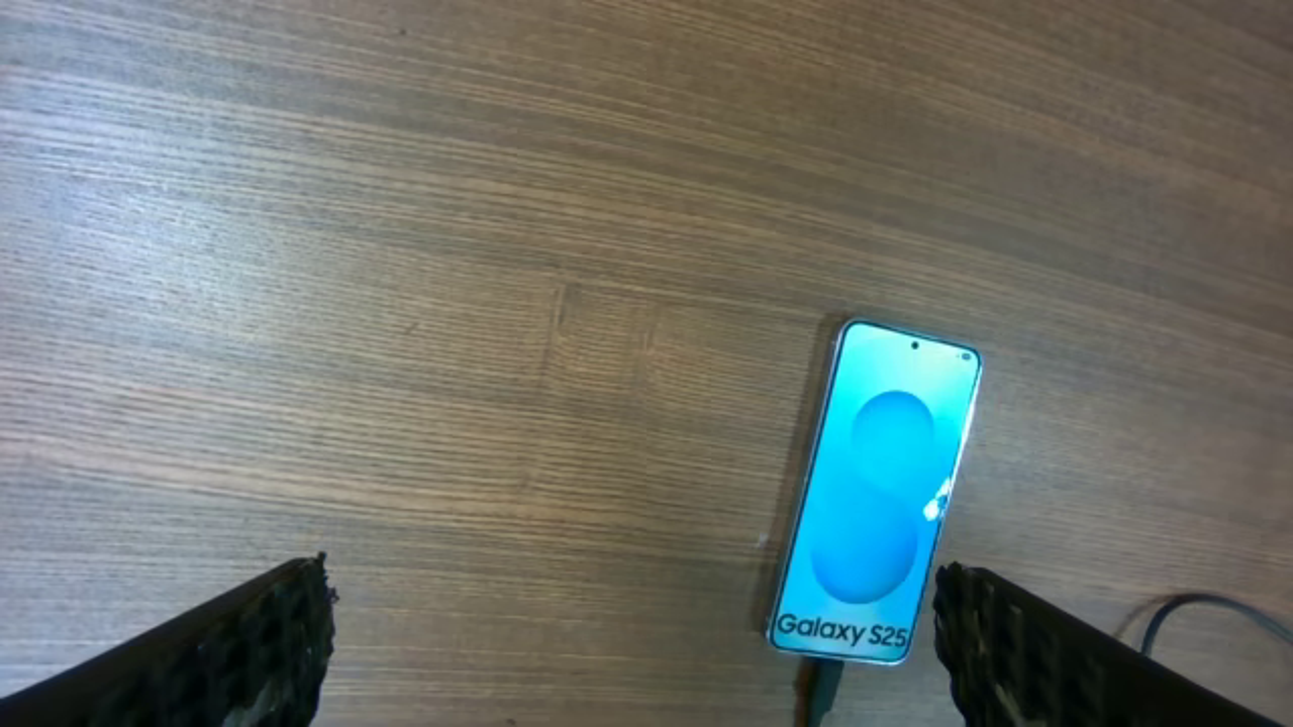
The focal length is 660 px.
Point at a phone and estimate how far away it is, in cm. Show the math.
Location: (896, 414)
Edges: (838, 656), (914, 334)
Size in the image = sqrt((914 - 838)^2 + (656 - 334)^2) = 331 px
Actual size ≈ 14.4 cm
Depth = focal length * actual size / size in the image = 660 * 14.4 / 331 = 28.7 cm
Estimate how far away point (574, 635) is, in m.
0.27
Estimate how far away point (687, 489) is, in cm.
27.2
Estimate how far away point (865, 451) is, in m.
0.28
